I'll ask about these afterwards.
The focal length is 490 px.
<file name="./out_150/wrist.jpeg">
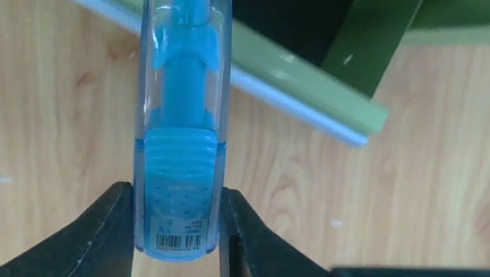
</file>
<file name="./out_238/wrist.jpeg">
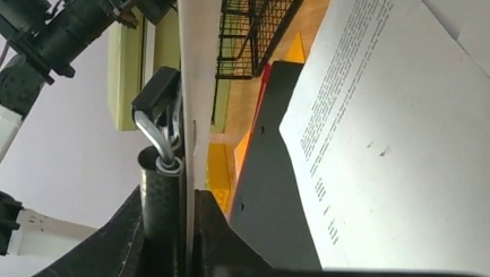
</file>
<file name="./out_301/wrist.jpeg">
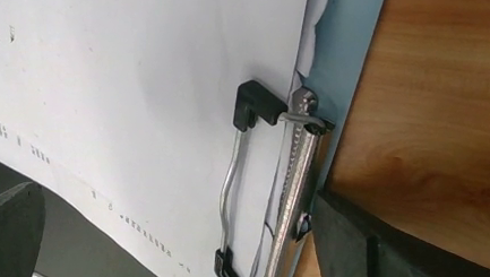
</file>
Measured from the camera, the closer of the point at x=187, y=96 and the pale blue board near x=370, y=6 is the pale blue board near x=370, y=6.
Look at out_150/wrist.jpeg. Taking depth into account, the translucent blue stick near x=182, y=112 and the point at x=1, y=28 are 5.5 inches apart.
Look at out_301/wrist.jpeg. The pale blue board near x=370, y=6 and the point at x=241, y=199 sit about 3.2 inches from each other.
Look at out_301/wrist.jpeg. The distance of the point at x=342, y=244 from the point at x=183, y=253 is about 4.4 inches.
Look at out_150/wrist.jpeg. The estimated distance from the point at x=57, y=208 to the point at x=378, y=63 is 6.6 inches.
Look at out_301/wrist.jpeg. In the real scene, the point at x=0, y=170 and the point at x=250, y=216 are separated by 9.5 inches, point to point.
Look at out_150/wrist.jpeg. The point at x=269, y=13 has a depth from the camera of 9.6 inches.
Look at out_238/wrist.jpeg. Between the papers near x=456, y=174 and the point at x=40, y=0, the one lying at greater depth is the point at x=40, y=0.
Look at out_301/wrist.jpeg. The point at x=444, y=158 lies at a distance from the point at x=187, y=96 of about 3.1 inches.
